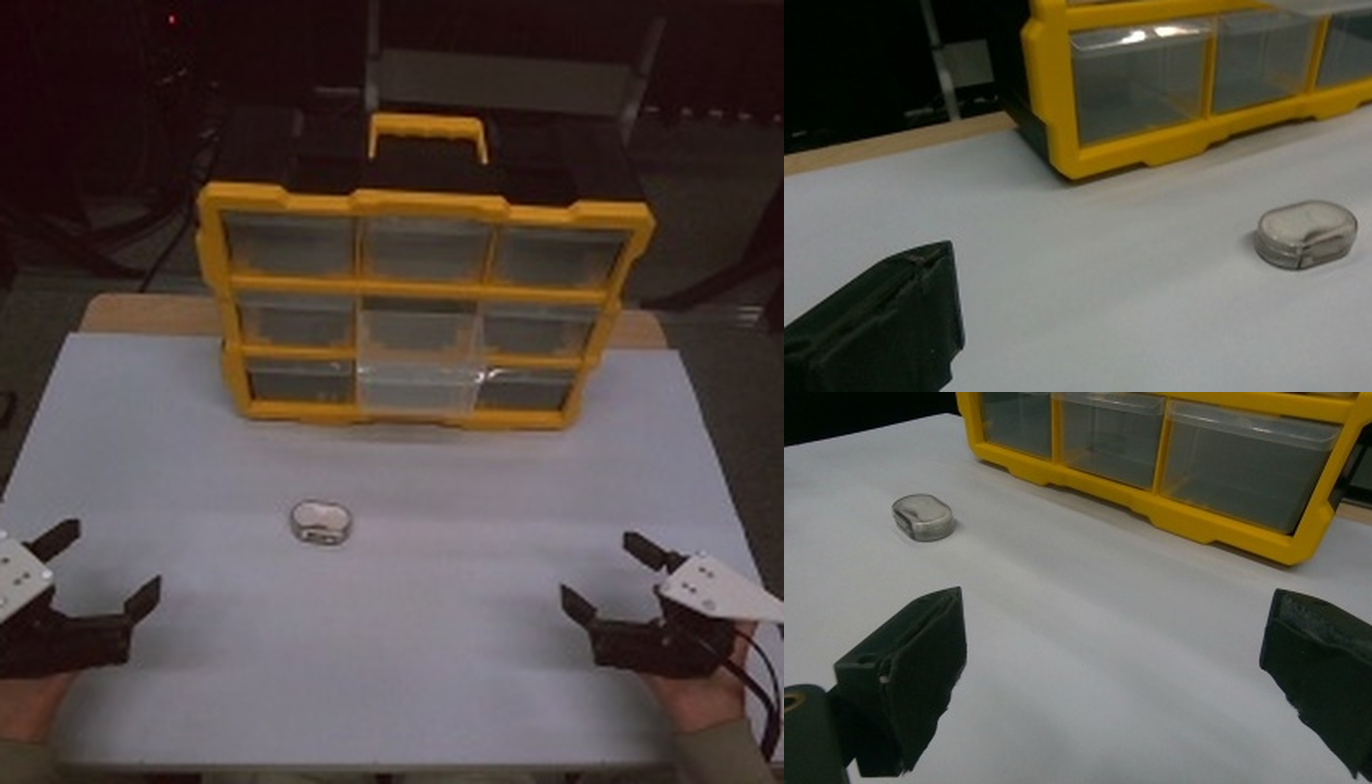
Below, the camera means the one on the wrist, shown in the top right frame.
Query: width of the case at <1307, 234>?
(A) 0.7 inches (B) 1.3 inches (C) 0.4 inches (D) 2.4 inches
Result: (D)
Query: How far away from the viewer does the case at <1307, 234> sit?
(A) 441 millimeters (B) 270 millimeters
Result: (B)
